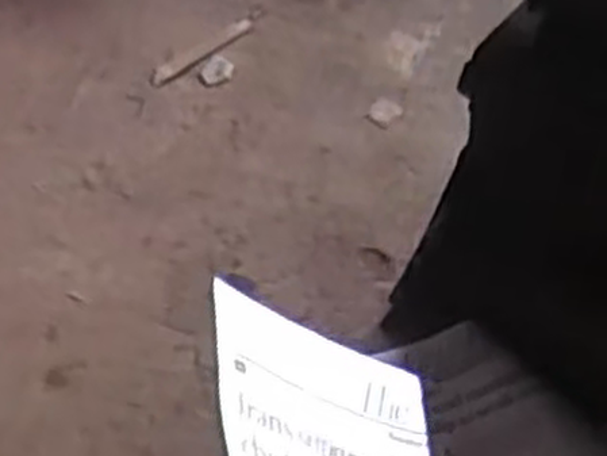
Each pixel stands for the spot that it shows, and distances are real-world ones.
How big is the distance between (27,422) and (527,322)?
53.9 cm

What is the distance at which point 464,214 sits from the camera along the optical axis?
3.300ft

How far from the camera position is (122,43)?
143.2 centimetres

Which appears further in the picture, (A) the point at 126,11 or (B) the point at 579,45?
(A) the point at 126,11

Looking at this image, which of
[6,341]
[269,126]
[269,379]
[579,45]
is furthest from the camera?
[269,126]

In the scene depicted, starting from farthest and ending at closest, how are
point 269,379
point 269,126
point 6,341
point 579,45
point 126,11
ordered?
1. point 126,11
2. point 269,126
3. point 6,341
4. point 579,45
5. point 269,379

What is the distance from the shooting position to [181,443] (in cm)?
111.5

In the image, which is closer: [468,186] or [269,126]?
[468,186]

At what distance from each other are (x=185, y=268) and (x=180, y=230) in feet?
0.204

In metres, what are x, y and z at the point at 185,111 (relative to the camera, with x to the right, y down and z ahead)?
(-0.149, -0.148, 1.394)

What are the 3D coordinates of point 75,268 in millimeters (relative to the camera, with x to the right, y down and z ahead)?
(-265, 50, 1257)

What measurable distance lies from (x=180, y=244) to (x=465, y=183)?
1.341 feet

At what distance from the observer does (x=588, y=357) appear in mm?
1042

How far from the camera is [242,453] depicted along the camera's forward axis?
533 millimetres

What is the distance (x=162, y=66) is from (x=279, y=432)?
0.912m

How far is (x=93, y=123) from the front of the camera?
4.621 ft

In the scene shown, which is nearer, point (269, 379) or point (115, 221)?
point (269, 379)

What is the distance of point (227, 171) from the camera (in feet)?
4.388

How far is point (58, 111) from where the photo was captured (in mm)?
1419

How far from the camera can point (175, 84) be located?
1402 millimetres

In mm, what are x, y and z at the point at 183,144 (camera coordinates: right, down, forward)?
(-151, -105, 1375)

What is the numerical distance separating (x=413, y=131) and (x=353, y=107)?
9.0cm

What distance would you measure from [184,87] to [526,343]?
0.591 metres
